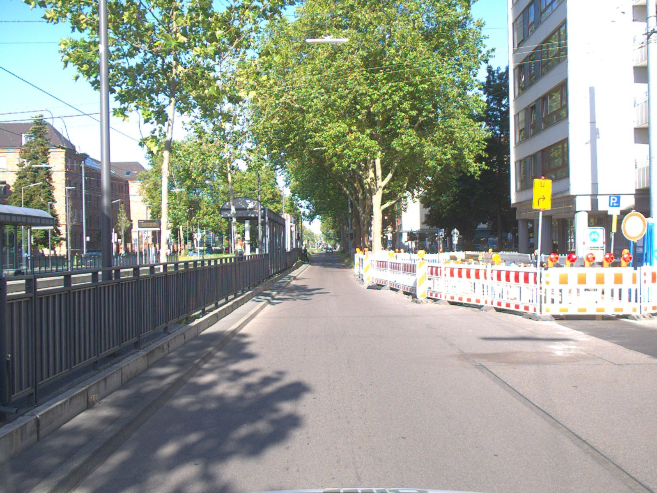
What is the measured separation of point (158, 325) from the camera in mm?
8764

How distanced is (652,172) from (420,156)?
68.3 feet

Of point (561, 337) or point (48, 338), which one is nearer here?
point (48, 338)

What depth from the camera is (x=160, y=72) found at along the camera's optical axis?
36.9 ft

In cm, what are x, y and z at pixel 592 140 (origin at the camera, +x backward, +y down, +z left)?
(-3107, -475, -1246)

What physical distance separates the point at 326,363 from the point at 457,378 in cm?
181

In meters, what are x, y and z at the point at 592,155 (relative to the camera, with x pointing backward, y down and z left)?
(-31.06, -4.11, -12.47)

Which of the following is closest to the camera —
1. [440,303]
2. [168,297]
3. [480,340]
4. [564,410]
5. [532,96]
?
[564,410]

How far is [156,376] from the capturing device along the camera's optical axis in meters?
7.41

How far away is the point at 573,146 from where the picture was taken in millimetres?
31051

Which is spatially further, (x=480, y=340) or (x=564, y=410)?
(x=480, y=340)

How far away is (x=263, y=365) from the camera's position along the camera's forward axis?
8.65 metres

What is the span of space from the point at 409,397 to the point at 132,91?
24.6ft

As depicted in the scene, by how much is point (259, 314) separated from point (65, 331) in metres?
9.53

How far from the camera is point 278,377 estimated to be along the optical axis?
7.98 metres

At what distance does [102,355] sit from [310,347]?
4.01 meters

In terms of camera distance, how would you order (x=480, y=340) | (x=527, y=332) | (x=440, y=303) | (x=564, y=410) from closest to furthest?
1. (x=564, y=410)
2. (x=480, y=340)
3. (x=527, y=332)
4. (x=440, y=303)

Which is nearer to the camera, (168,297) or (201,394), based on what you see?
(201,394)

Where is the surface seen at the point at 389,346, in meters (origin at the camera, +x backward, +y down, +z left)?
(-10.30, 1.48, -0.96)

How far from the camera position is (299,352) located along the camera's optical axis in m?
9.59

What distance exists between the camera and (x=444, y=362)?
899 centimetres

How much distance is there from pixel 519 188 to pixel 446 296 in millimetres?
24222

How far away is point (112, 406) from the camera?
19.6 feet
